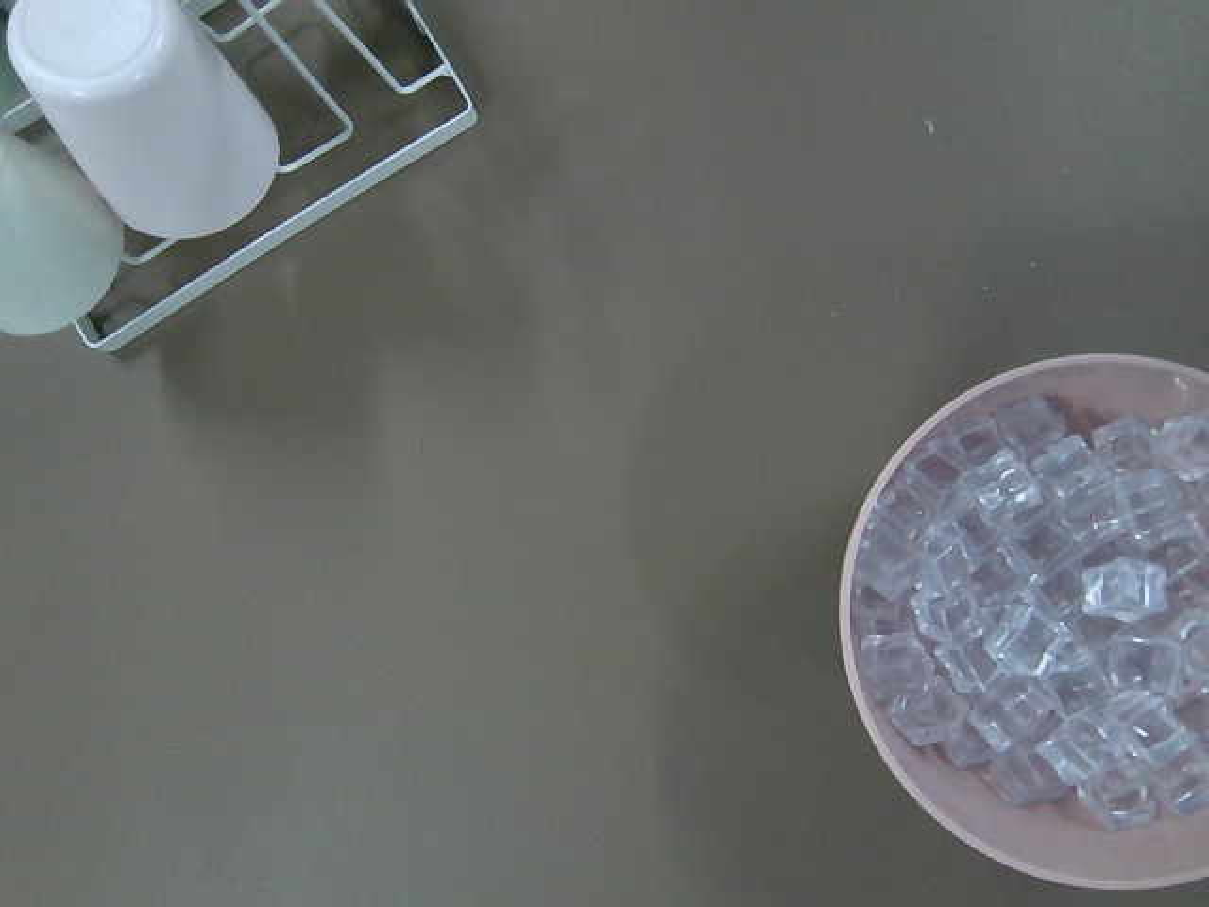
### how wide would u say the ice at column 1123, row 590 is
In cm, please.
3.2 centimeters

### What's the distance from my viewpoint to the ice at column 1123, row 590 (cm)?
35.9 centimeters

